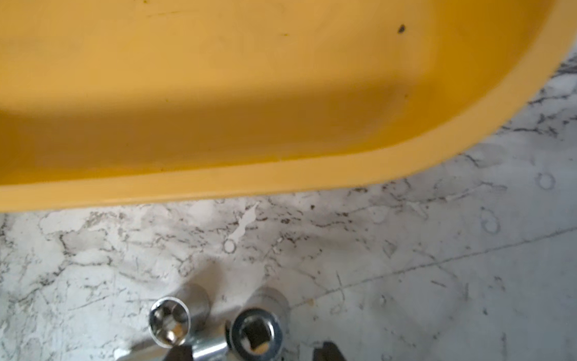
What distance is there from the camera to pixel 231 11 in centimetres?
14.1

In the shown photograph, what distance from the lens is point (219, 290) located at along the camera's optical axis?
0.437 ft

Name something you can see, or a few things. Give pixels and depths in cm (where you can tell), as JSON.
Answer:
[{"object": "table", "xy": [519, 298], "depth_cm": 12.5}, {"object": "storage box", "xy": [146, 191]}, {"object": "long socket", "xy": [252, 344], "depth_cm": 10.7}]

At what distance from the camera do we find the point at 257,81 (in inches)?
5.43

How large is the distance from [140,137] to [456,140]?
119 millimetres

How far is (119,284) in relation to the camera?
137 mm

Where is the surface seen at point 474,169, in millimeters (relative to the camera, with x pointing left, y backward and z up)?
(-65, -129, 4)

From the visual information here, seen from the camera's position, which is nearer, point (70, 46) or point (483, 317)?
point (483, 317)

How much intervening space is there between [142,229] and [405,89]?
11.5 cm

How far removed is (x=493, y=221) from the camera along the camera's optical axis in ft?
0.418

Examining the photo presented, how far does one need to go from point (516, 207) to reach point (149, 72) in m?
0.148

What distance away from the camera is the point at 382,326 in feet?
0.420

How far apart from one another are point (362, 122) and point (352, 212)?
0.031 m

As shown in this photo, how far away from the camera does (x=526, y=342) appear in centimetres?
12.4

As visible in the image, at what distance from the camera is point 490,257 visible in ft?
0.415

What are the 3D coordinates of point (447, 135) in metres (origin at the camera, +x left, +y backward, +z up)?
(-0.029, -0.067, 0.008)
